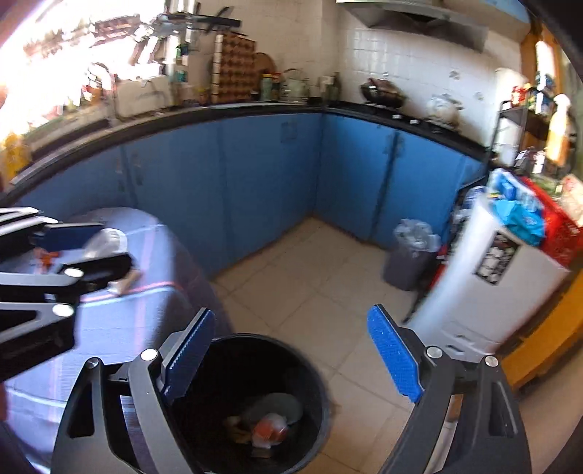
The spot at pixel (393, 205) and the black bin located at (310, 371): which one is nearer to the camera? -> the black bin located at (310, 371)
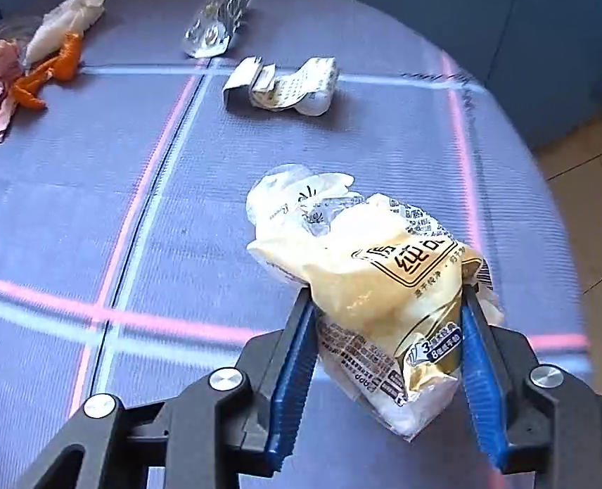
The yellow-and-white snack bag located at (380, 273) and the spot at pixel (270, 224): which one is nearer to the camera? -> the yellow-and-white snack bag located at (380, 273)
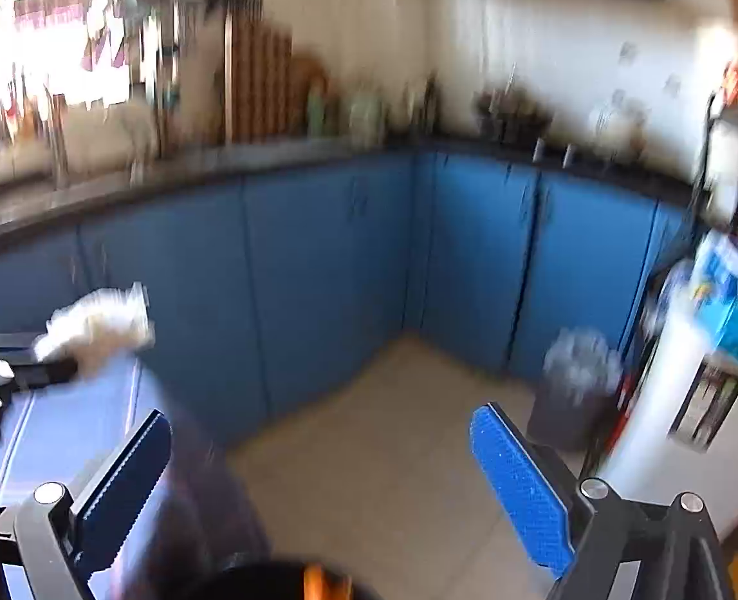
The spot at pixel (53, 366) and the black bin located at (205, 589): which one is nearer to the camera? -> the spot at pixel (53, 366)
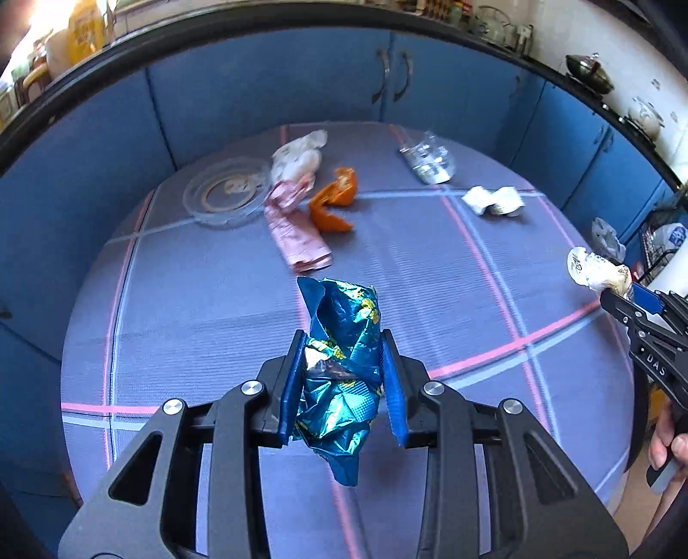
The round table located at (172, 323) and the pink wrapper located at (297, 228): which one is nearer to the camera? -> the round table
